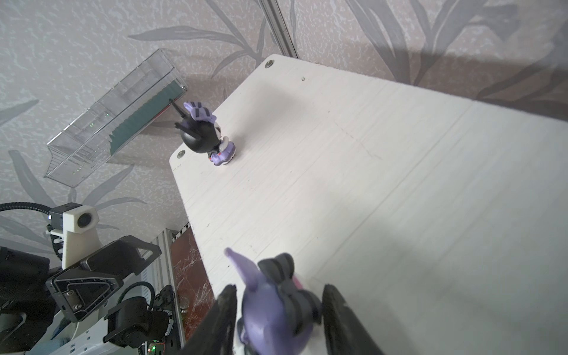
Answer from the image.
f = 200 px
Query: Out of reach or not: with a 0.31 m straight-line reach from the fingertips, is the black-and-lilac figurine at pixel <200, 128> out of reach? True or false?
Result: False.
Query: If the robot picked up the lilac figurine at pixel <281, 309> and carried it to the black-and-lilac figurine at pixel <200, 128>, would that object end up farther from the camera or closer to it than where it started?
Result: Farther.
Query: Say whether the black-and-lilac figurine at pixel <200, 128> appears up or down from the lilac figurine at pixel <281, 309> in the image.
Result: Up.
